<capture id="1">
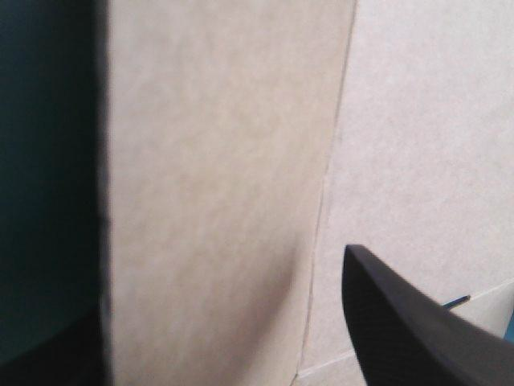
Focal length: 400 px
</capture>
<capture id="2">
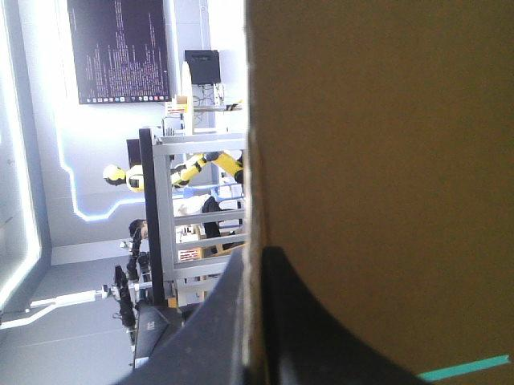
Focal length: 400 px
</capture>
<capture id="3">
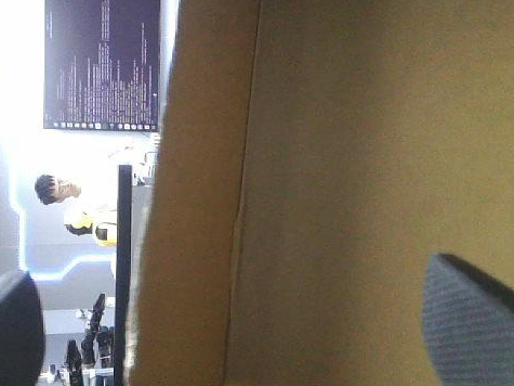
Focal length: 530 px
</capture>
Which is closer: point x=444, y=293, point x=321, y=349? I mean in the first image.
Point x=321, y=349 sits closer.
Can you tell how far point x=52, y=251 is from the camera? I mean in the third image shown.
Roughly 5050 mm from the viewpoint.
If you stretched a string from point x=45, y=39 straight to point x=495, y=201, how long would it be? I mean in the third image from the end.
approx 221 mm
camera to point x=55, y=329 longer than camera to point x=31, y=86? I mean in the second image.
No.
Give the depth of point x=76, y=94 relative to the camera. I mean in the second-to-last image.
Maybe 4756 mm.
